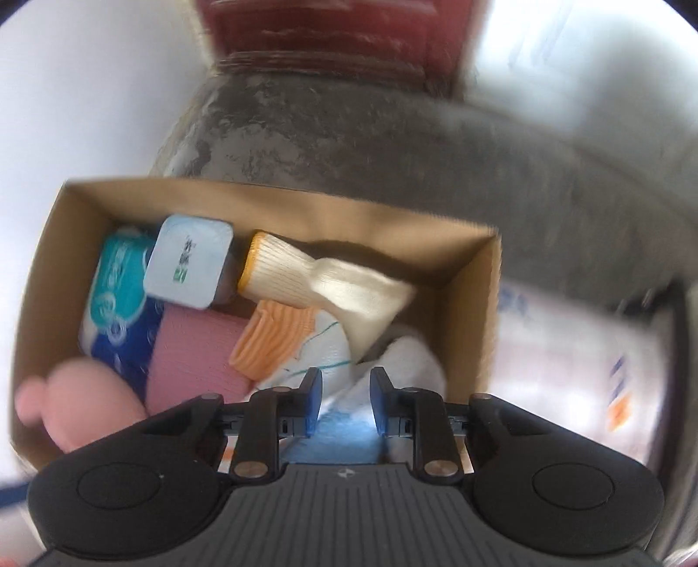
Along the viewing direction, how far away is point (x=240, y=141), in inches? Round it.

32 in

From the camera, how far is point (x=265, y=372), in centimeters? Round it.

21 cm

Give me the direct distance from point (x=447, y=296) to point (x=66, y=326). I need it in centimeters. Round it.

30 cm

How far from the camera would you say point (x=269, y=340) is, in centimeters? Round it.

21 cm

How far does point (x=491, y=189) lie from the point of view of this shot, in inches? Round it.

30 in

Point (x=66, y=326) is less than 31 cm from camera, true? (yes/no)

yes

